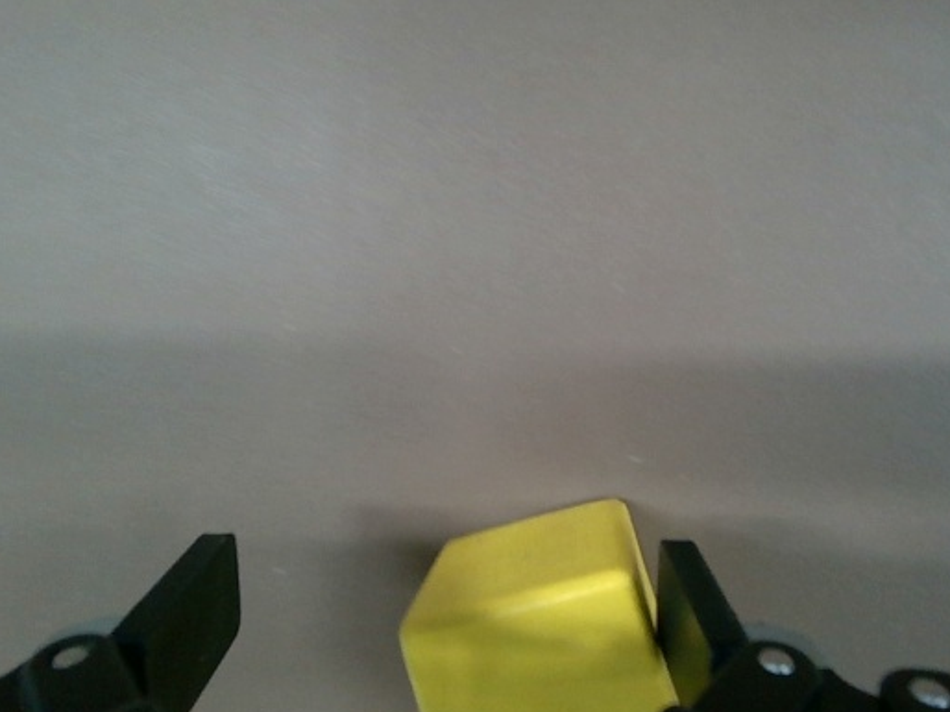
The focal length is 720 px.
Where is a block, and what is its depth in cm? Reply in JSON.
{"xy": [527, 626], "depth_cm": 14.2}
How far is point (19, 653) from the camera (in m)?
0.207
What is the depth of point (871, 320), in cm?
17.3
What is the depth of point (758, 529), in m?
0.179
